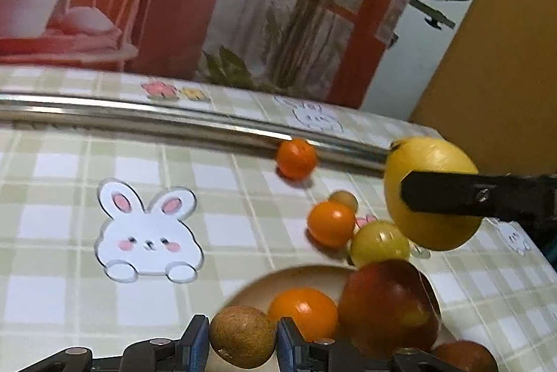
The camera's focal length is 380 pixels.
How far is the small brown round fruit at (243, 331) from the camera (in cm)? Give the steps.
Physical size ≈ 2.3 cm
Edges: (243, 306), (243, 368)
Apparent size = 368 - 306 = 62 px
Distance = focal length × physical size / apparent size = 380 × 2.3 / 62 = 14.1 cm
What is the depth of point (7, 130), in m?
0.263
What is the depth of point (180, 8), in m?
0.514
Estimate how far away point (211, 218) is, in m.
0.264
